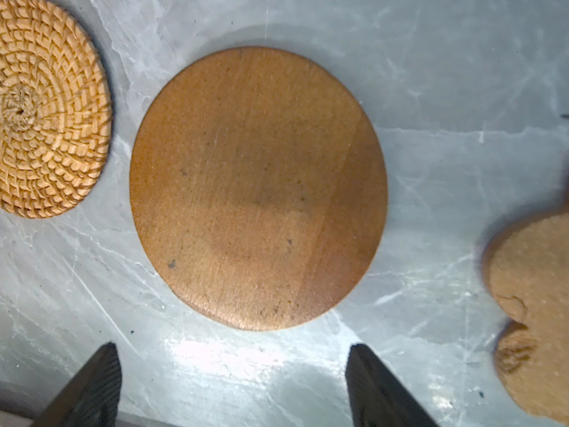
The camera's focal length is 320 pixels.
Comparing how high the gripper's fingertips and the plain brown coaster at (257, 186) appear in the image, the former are lower.
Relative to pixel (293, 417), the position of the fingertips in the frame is higher.
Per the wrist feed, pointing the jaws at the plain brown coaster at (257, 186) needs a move up.
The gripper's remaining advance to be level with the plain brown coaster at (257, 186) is 2 inches.
